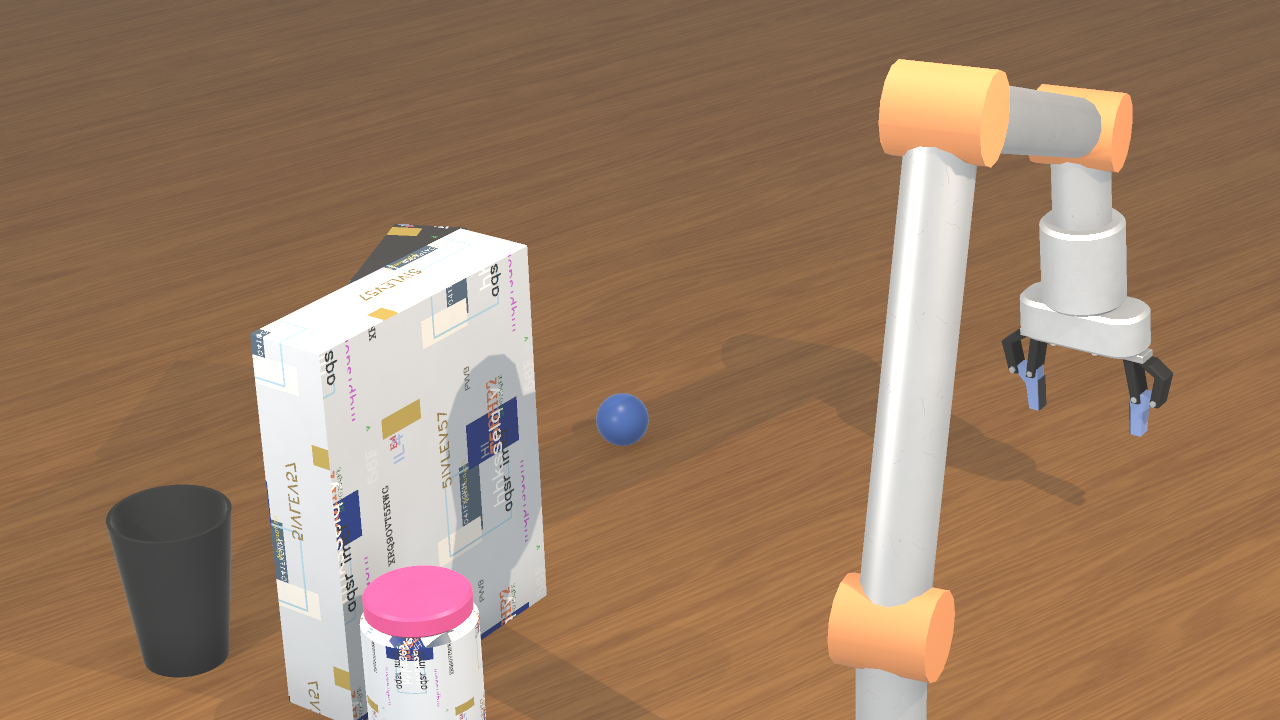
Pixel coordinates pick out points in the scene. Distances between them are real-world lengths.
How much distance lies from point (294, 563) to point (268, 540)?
275mm

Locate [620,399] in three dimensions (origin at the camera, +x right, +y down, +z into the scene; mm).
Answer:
(-16, 32, 2063)

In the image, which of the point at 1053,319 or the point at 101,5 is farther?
the point at 101,5

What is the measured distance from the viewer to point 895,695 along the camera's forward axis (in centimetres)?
151.8

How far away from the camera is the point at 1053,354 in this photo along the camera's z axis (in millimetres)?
2213

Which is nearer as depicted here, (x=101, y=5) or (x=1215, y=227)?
(x=1215, y=227)

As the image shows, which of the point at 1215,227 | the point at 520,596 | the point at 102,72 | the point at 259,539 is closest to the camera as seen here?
the point at 520,596

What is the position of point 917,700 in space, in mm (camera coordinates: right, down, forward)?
(166, 203, 1527)

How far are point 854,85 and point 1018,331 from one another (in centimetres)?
101.9

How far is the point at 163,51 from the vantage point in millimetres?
3082

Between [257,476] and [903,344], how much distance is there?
0.746m

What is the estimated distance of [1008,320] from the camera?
7.486 ft

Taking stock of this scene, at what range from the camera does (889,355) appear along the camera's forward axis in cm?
148.3

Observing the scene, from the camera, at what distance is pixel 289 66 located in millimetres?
3012

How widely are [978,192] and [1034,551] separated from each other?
0.738 metres

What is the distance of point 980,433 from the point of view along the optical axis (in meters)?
2.080

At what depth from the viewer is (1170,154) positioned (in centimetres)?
264.8

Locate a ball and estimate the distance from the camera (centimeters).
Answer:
[622, 419], 205.5 centimeters

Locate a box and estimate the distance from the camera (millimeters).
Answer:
[400, 450], 1686 millimeters
